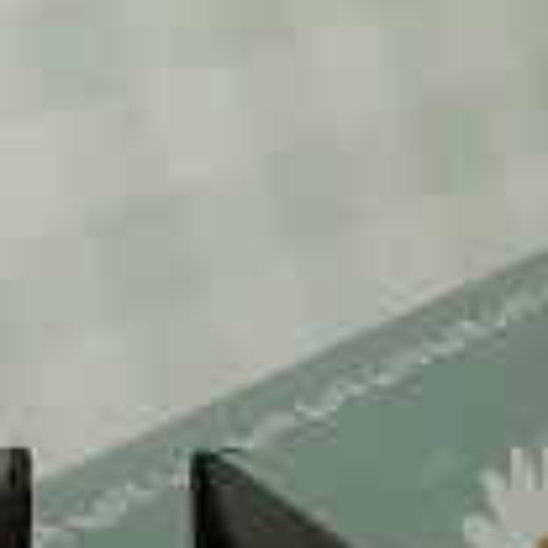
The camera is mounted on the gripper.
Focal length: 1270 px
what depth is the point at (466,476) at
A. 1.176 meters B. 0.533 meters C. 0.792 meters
B
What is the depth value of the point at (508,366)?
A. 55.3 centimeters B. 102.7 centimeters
A
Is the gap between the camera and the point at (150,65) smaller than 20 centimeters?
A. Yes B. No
B
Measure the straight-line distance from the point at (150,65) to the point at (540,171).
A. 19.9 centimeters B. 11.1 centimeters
A
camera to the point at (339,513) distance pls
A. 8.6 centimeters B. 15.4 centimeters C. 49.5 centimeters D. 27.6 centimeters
C
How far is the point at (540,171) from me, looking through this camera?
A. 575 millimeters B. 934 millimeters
A
